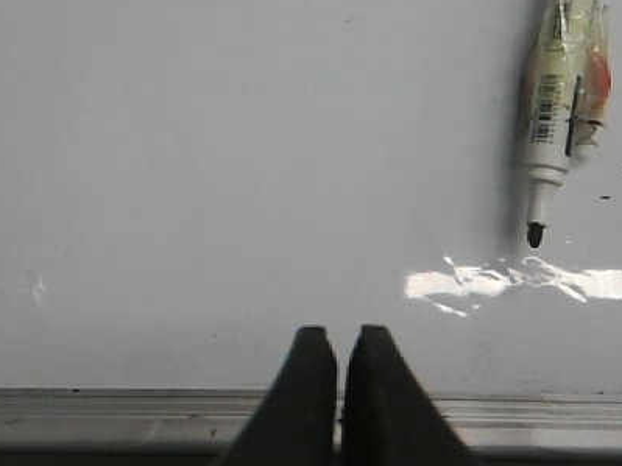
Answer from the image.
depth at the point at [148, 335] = 26.7cm
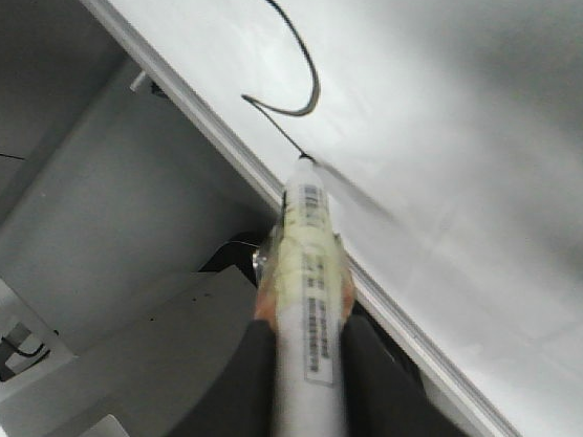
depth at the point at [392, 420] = 7.5cm
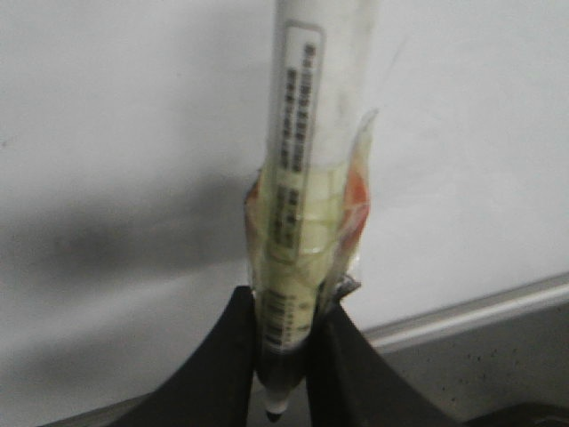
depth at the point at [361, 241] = 17.1cm
